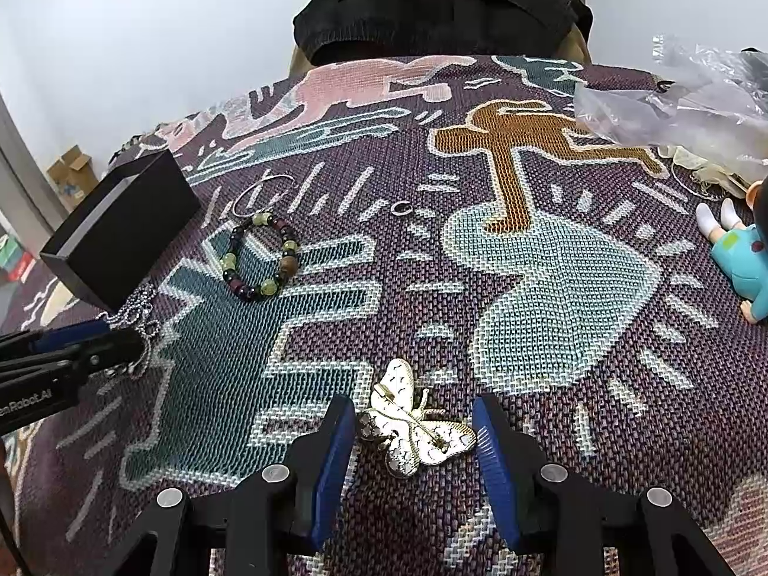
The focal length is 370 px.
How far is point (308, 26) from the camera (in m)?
0.452
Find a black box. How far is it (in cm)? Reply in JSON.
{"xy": [114, 236], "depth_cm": 18.2}
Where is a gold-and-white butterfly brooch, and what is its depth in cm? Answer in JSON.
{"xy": [410, 440], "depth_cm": 11.7}
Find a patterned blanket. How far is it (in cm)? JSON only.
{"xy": [548, 274], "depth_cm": 16.1}
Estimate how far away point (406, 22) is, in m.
0.453
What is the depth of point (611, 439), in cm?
10.9
